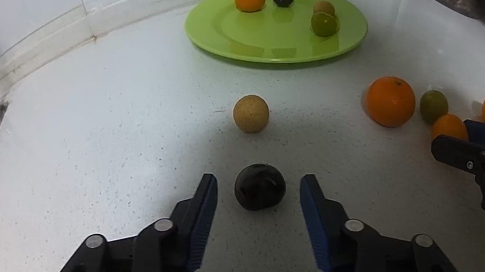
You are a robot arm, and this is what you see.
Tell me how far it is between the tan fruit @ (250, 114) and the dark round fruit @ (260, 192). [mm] 57mm
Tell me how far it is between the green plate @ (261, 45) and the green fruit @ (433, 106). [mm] 173mm
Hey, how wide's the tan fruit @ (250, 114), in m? 0.025m
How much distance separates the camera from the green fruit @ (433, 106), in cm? 15.7cm
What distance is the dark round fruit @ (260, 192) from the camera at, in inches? 4.8in
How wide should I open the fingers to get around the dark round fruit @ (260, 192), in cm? 2.8cm
